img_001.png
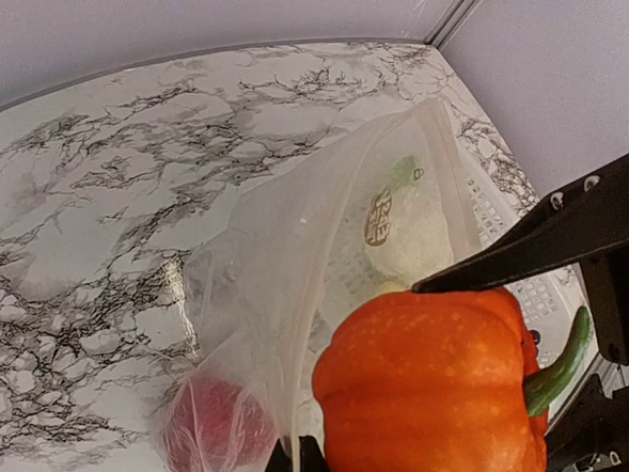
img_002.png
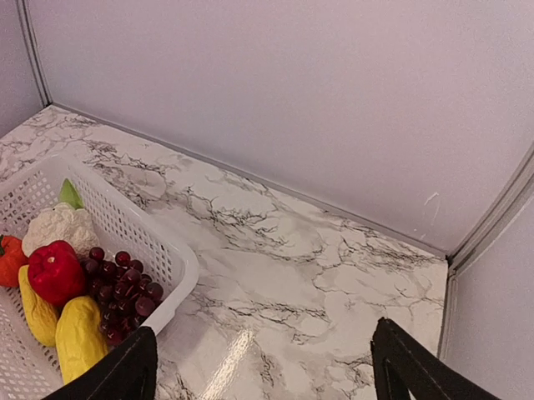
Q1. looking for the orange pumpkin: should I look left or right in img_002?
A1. left

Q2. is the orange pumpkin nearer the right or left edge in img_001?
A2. right

